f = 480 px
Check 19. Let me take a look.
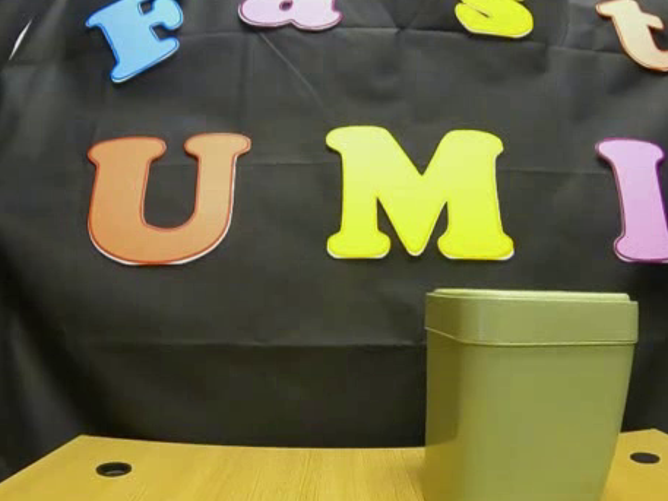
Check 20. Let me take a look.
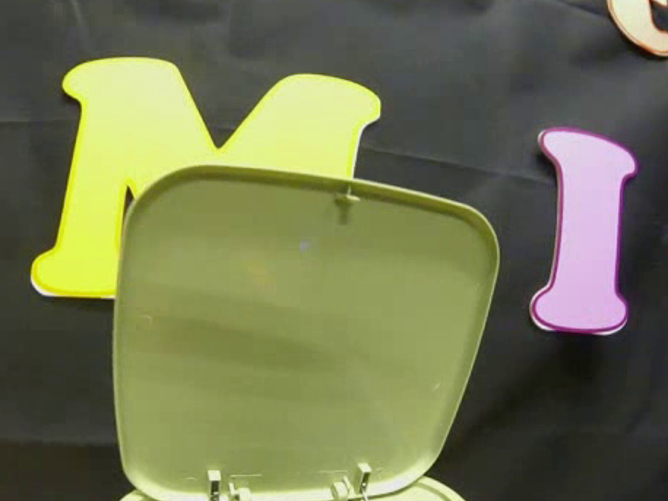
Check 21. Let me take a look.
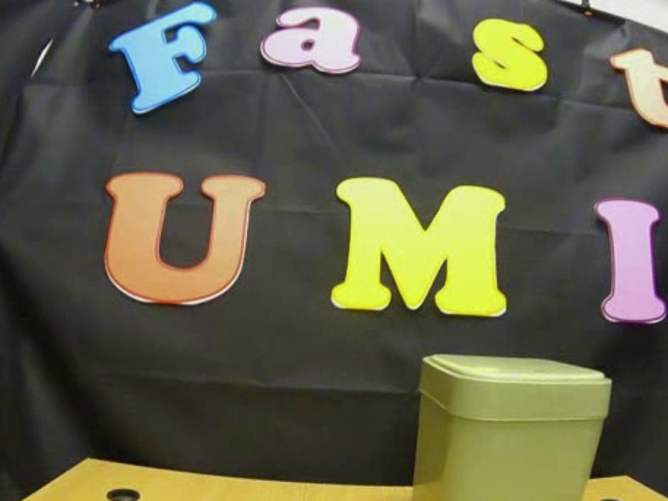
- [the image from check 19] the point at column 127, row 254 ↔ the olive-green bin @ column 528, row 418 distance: 27 inches
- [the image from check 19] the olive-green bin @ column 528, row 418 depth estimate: 14 inches
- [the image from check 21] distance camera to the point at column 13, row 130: 34 inches
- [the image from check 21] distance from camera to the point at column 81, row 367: 29 inches
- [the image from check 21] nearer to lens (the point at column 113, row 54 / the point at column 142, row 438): The point at column 142, row 438
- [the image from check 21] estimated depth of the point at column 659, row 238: 33 inches
